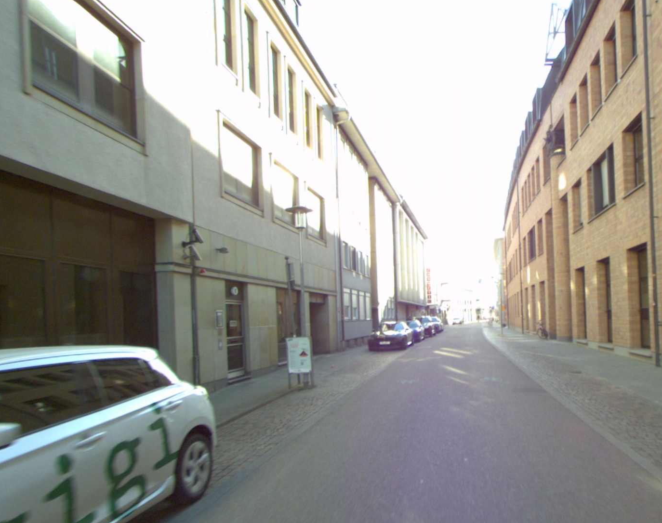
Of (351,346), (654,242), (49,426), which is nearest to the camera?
(49,426)

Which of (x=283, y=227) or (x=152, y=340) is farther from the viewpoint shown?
(x=283, y=227)

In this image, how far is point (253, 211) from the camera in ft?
46.9

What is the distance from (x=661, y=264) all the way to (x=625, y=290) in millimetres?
2581

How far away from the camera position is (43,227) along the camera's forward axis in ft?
27.6

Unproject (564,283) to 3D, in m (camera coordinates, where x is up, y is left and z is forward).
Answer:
(-1.01, -11.79, 20.14)

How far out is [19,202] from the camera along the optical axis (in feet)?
26.6

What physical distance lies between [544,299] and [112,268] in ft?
75.2

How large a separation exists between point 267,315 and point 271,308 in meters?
0.28

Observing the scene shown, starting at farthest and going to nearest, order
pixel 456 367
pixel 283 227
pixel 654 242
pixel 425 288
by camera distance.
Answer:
pixel 425 288 → pixel 283 227 → pixel 456 367 → pixel 654 242

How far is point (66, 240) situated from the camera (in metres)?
8.79

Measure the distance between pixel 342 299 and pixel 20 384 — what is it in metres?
18.9

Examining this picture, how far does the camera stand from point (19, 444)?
343 centimetres

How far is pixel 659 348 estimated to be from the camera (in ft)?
31.8

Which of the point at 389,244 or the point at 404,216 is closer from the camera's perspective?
the point at 389,244

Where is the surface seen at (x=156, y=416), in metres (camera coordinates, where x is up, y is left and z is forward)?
(-1.31, 1.38, 4.01)

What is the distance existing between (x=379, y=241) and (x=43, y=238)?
24.7 meters

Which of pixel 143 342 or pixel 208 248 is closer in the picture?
pixel 143 342

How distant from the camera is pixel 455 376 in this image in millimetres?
11163

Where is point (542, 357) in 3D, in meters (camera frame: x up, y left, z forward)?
(-3.59, -8.04, 15.07)

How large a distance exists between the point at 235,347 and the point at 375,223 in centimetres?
2025

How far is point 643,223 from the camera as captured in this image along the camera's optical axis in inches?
428

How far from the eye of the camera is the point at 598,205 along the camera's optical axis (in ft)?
50.0
